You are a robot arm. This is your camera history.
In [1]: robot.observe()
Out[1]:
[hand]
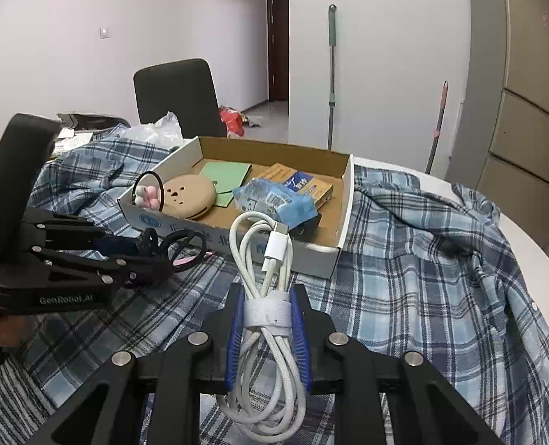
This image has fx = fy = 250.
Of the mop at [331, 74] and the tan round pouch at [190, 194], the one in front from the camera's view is the tan round pouch.
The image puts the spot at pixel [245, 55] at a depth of 2887 mm.
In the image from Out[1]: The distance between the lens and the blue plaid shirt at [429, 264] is 228 mm.
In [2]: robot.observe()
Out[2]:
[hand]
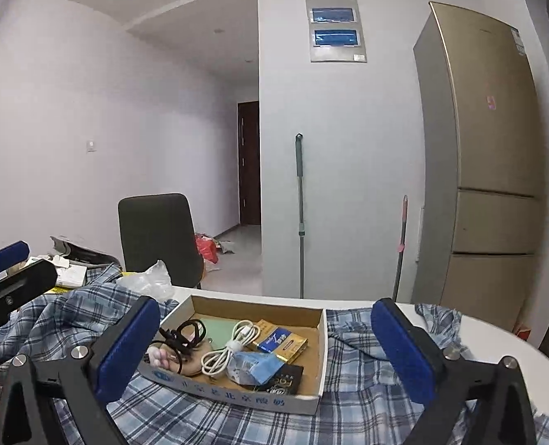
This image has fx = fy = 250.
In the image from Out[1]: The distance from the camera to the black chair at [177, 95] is 934 mm.
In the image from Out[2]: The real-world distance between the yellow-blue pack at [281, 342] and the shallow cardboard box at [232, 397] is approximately 124 mm.
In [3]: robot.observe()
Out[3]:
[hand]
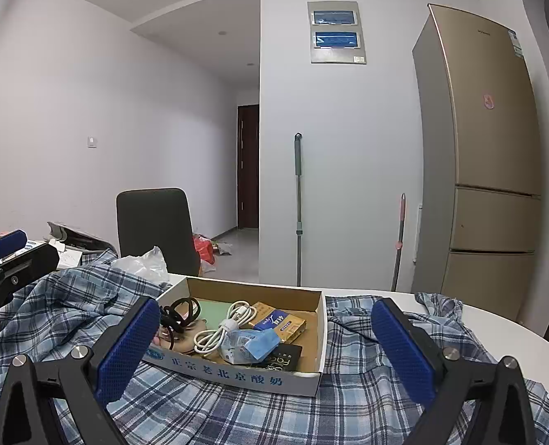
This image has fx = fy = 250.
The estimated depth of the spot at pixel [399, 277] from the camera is 1345 mm.
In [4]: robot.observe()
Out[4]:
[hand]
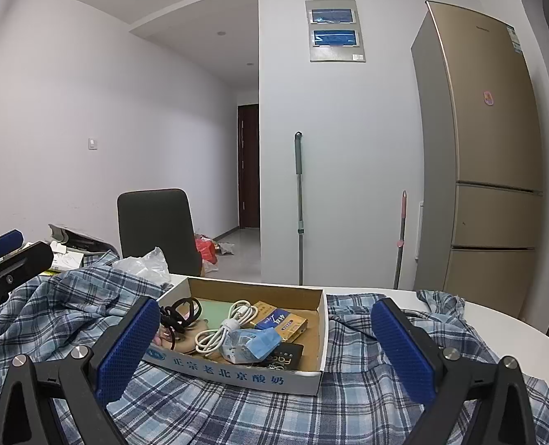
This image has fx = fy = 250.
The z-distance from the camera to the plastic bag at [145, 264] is 474 mm.
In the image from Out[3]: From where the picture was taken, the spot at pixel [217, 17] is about 1709 mm away.
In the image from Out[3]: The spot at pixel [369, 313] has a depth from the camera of 378 mm.
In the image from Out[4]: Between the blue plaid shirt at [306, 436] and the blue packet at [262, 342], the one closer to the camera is the blue plaid shirt.
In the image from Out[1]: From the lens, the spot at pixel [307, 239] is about 232 mm away.
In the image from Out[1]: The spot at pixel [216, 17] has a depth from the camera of 2080 mm.
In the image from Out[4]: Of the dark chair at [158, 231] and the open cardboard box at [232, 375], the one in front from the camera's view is the open cardboard box.
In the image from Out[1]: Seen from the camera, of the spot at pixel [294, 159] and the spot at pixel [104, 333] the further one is the spot at pixel [294, 159].
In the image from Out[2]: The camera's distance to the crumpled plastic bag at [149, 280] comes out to 476 mm.
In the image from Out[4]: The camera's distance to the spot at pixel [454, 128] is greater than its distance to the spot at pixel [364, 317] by 403 mm.
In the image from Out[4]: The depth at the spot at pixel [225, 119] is 3677 mm.
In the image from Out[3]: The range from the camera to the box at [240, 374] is 222 mm.
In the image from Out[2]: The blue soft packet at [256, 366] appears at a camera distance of 250 mm.
